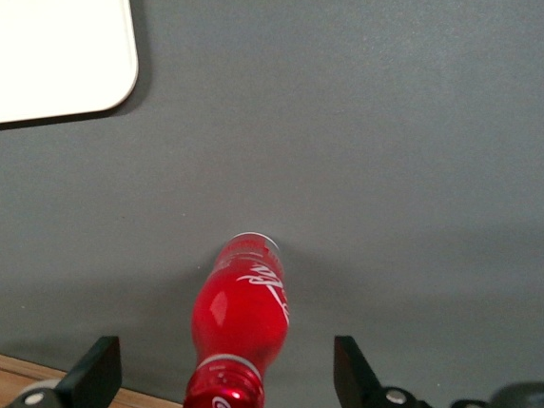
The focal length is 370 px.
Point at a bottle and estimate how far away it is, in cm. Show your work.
Location: (240, 311)
Edge pixels: (192, 335), (281, 344)
Apparent size = sqrt((281 - 192)^2 + (344 - 335)^2) = 89 px
Physical size: about 4.3 cm
Distance from the camera = focal length * physical size / apparent size = 370 * 4.3 / 89 = 17.9 cm
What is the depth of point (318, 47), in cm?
27.2
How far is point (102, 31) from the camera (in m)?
0.27
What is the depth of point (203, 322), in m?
0.18
